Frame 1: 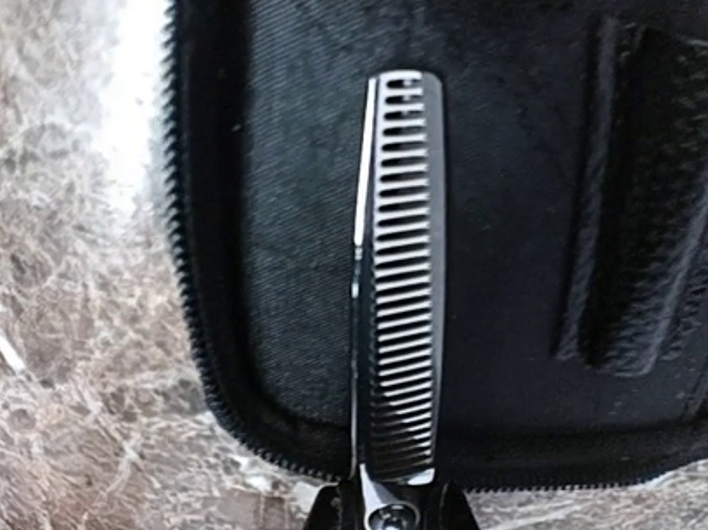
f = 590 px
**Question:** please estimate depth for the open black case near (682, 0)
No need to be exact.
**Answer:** approx. 6cm

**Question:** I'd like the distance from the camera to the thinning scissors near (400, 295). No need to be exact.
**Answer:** approx. 8cm

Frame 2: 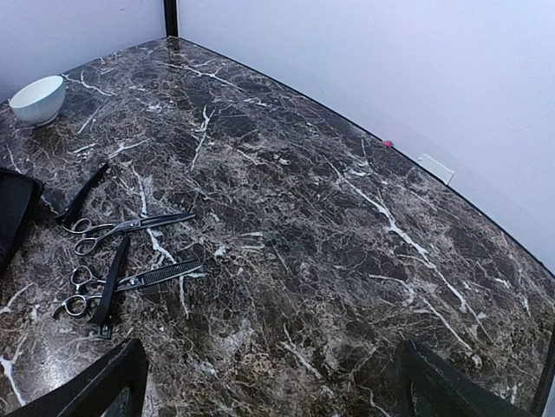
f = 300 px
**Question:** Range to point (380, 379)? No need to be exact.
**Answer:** approx. 23cm

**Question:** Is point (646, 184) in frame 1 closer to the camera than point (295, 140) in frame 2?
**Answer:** yes

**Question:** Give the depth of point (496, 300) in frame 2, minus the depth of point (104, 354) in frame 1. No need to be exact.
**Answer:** 18cm

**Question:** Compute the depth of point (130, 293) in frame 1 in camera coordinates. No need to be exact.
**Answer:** approx. 9cm

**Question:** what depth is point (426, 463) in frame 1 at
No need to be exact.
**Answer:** approx. 9cm

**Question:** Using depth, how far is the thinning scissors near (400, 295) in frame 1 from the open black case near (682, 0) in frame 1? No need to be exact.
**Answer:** approx. 6cm

